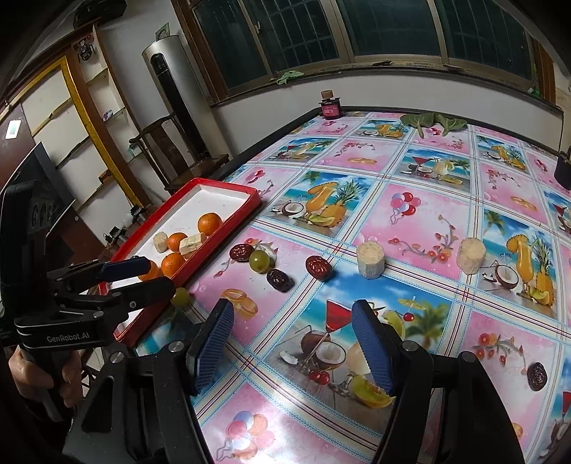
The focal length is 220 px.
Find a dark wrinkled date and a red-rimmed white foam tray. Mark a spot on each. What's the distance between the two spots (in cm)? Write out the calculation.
Dark wrinkled date: at (318, 266), depth ≈ 20.8 cm
Red-rimmed white foam tray: at (232, 202), depth ≈ 36.8 cm
Difference across the image ≈ 15.9 cm
Depth difference = 36.8 - 20.8 = 16.0 cm
Distance = √(difference across the image² + depth difference²) = √(15.9² + 16.0²) = 22.6 cm
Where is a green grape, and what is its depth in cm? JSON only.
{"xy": [258, 260], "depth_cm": 23.7}
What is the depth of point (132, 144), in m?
1.41
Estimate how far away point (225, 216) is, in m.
0.34
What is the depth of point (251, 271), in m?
0.25
